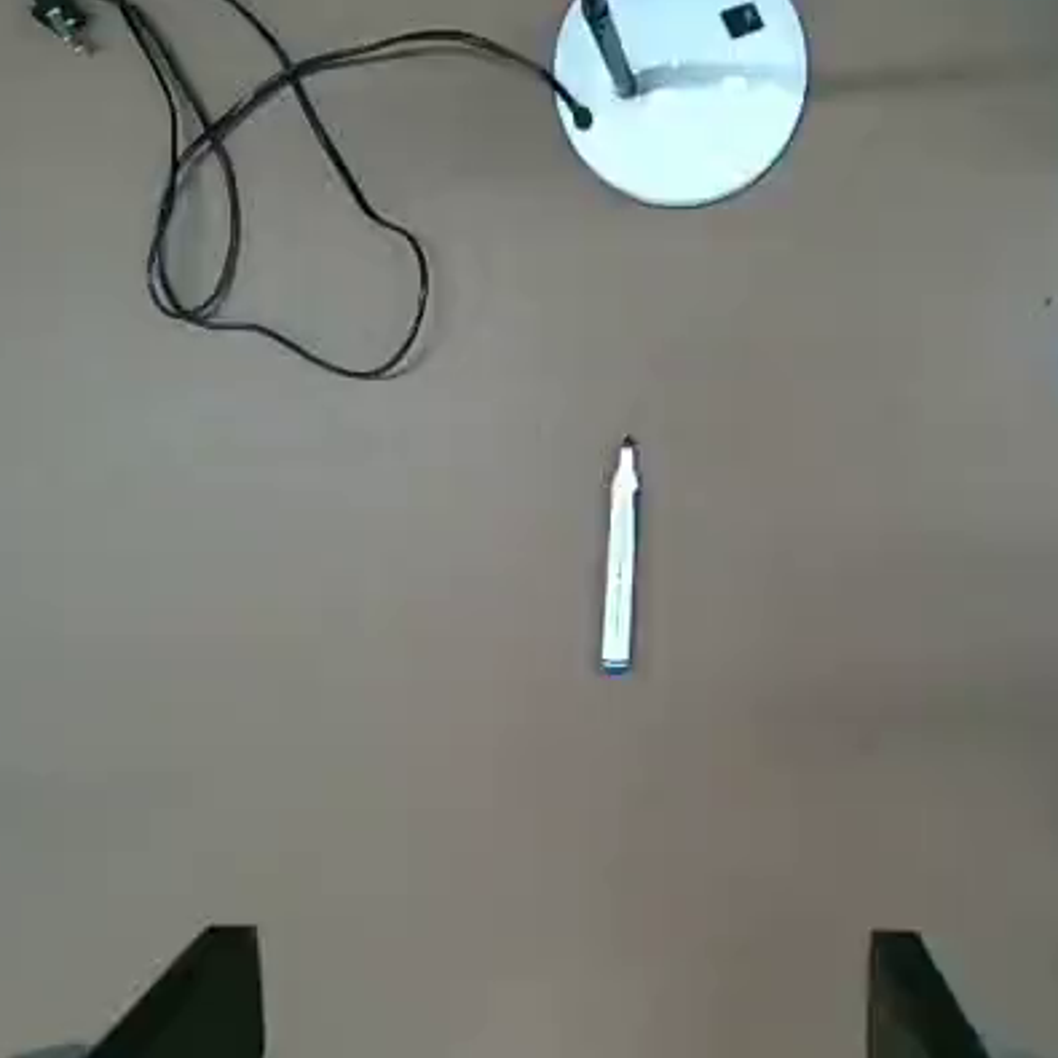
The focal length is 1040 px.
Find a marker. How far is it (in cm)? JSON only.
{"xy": [620, 555], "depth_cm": 60.4}
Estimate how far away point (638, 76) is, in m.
0.566
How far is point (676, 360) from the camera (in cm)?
59.6
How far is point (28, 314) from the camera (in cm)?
60.9
